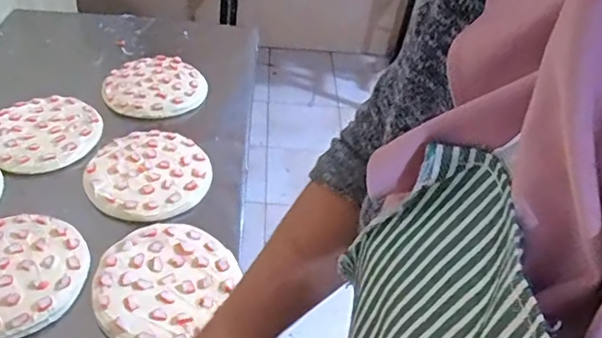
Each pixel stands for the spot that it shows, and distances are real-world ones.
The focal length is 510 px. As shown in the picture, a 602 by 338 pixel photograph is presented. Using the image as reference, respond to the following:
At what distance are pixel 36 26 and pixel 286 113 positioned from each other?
123.9cm

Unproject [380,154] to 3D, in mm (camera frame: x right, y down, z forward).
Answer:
(32, -6, 224)

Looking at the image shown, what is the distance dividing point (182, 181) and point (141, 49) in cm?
45.7

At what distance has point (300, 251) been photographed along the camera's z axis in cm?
40.1

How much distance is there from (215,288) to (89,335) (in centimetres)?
17.2

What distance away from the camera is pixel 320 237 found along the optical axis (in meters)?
0.405

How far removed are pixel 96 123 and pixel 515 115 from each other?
81.7cm

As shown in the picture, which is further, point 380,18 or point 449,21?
point 380,18

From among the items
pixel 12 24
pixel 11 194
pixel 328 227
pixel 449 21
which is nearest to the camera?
pixel 449 21

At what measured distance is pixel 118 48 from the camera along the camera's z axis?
1105 millimetres

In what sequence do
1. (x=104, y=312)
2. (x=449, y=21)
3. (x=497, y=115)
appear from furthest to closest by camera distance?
(x=104, y=312) → (x=449, y=21) → (x=497, y=115)

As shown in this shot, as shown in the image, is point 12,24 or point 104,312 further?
point 12,24

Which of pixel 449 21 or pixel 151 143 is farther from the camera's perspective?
pixel 151 143

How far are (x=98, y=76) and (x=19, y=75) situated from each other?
0.157m

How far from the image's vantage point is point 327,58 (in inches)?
102.02

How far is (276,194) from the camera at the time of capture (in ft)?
6.068

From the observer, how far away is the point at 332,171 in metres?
0.414

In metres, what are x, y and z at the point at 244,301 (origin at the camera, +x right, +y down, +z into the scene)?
(-0.043, 0.100, 0.381)

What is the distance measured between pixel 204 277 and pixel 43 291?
0.698 feet

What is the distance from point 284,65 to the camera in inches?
97.40

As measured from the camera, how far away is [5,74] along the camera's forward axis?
97.1 cm

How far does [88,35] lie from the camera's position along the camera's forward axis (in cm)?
112.7

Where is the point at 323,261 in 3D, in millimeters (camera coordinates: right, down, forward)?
(15, 70, 393)
